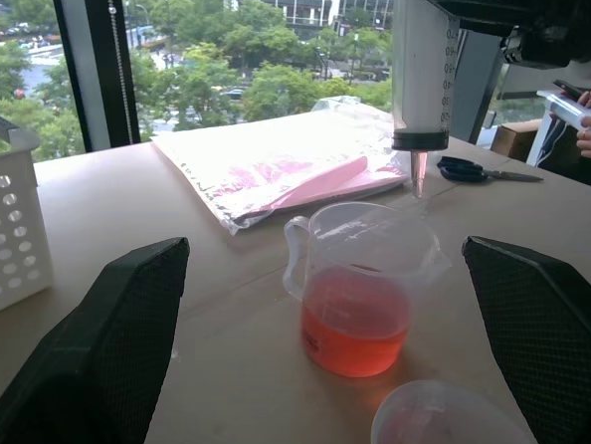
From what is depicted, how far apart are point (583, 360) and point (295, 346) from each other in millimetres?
263

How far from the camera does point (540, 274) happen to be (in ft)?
0.237

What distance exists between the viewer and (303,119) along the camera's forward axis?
0.720m

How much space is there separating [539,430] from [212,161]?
1.733ft

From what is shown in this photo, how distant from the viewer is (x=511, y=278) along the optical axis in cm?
8.0

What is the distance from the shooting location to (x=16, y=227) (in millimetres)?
283

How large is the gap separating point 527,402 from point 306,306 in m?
0.211

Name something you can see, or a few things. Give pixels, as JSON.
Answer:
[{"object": "phone", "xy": [569, 90]}]

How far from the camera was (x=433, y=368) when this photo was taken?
299mm

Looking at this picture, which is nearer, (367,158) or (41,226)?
(41,226)

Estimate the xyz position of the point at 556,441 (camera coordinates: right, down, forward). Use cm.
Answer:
(4.4, 3.7, 6.7)

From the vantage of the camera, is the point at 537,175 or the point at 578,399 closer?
the point at 578,399

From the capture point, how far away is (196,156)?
22.40 inches

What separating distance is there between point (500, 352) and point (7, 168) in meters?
0.296

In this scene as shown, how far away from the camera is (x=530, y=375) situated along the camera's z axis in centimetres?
7.4

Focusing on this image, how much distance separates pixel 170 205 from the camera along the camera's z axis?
0.477 m

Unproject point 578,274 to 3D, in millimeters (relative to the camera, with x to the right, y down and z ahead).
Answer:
(51, 9, 72)

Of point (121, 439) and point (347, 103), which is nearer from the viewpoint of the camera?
point (121, 439)
